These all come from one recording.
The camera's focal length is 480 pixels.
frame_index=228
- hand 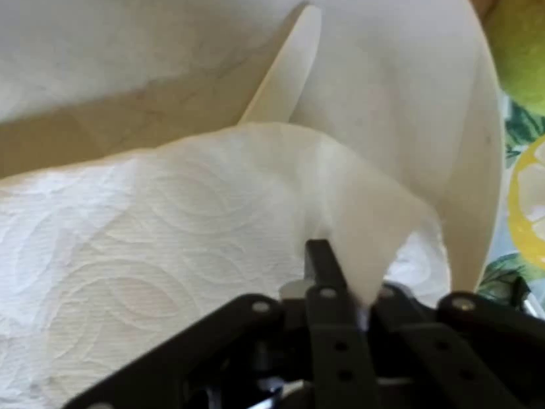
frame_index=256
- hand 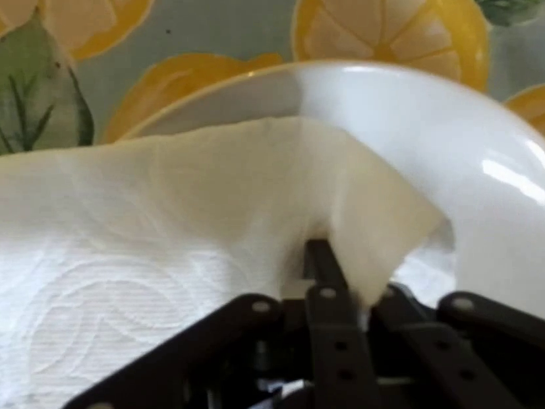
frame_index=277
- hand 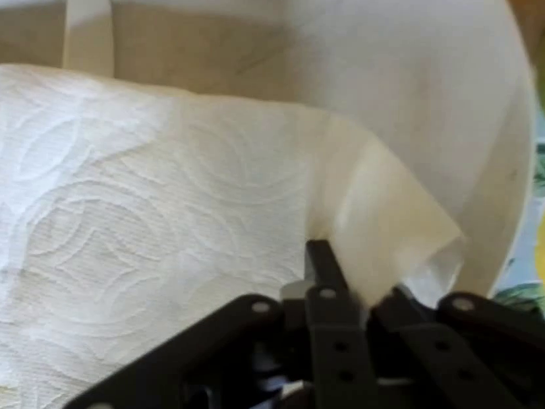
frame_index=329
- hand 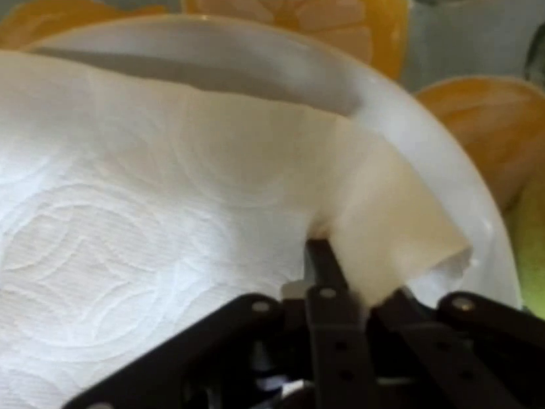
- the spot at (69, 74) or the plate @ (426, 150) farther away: The plate @ (426, 150).
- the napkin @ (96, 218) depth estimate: 152 mm.
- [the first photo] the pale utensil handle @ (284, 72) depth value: 171 mm.
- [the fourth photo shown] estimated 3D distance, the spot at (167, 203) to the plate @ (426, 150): 90 mm.
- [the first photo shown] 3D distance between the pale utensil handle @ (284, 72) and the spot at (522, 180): 123 mm.
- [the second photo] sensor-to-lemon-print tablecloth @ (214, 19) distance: 165 mm.
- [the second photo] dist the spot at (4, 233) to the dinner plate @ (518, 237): 183 mm.
